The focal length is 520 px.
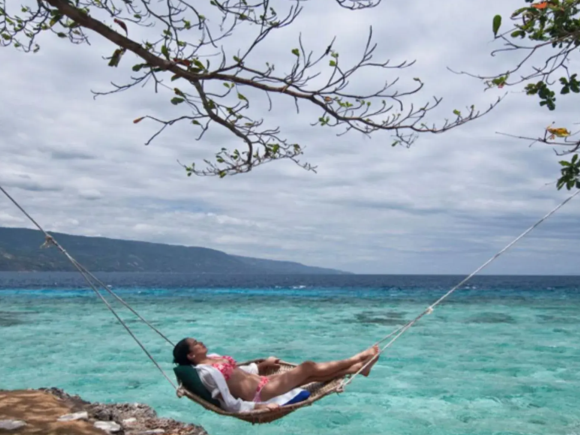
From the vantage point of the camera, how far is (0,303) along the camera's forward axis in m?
27.7

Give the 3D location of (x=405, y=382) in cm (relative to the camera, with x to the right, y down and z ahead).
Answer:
(216, 310, 970)

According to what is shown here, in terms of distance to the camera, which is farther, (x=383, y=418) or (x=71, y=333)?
(x=71, y=333)

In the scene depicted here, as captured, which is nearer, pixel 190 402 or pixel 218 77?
pixel 218 77

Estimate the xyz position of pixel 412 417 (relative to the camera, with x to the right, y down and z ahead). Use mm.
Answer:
(1776, 2898, 7480)

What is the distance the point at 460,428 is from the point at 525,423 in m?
0.97

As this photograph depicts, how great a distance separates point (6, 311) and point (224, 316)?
33.2 feet

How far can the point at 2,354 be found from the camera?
12.1 m

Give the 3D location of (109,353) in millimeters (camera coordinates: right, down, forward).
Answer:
(-4357, 3281, 12344)

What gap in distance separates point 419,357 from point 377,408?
4.62 metres

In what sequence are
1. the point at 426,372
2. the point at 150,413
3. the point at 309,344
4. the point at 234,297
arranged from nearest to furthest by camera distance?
1. the point at 150,413
2. the point at 426,372
3. the point at 309,344
4. the point at 234,297

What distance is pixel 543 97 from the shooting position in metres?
3.47

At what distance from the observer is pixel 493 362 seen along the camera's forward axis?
11.4 m

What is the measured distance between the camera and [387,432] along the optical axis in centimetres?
682

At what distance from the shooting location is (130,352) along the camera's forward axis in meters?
12.6

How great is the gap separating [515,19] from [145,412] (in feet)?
17.4

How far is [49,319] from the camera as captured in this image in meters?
19.6

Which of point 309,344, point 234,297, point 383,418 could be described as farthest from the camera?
point 234,297

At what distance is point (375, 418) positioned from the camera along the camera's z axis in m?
7.44

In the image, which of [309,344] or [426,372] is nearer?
[426,372]

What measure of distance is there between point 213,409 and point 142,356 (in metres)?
9.22

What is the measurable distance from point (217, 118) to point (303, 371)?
2132 mm

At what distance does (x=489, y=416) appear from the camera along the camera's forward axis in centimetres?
743
